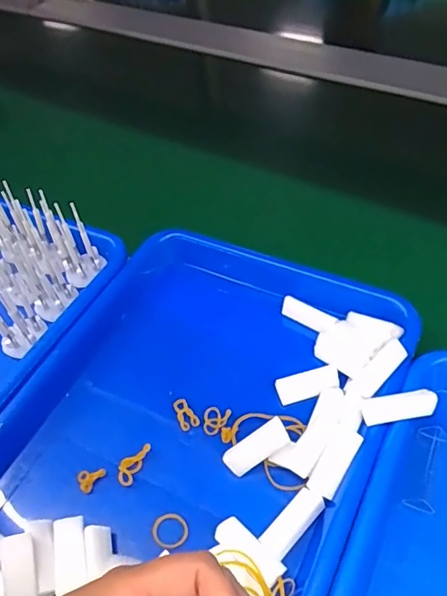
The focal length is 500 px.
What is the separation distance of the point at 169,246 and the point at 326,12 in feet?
4.180

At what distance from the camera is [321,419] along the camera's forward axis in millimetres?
333

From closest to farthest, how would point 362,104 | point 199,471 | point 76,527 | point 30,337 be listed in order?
point 76,527 → point 199,471 → point 30,337 → point 362,104

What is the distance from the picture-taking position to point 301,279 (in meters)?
0.426

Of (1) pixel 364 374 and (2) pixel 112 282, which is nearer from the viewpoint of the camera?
(1) pixel 364 374

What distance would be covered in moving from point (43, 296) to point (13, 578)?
22.0 cm

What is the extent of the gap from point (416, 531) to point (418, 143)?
136.3 cm

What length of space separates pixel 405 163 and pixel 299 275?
123.1 centimetres

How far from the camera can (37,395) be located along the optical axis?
36.9 cm

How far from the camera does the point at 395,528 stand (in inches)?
11.81

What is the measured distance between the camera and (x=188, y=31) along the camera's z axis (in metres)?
0.882

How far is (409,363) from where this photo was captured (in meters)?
0.353

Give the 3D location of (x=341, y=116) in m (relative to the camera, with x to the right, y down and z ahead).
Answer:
(0.323, -0.492, 1.387)

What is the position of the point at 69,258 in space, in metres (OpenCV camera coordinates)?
(-0.138, -0.034, 0.447)

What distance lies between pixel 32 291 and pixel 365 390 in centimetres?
28.8

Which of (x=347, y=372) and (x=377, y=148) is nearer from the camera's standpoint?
(x=347, y=372)

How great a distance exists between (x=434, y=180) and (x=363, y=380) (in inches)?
53.95

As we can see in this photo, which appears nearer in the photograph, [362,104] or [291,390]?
[291,390]

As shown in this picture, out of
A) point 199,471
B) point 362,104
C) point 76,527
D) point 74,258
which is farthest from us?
point 362,104

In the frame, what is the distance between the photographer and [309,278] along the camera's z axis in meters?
0.424

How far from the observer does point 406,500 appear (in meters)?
0.309

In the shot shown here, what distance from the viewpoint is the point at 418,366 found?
1.159ft

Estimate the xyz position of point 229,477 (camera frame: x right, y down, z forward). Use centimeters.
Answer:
(0.5, 12.6, 33.8)
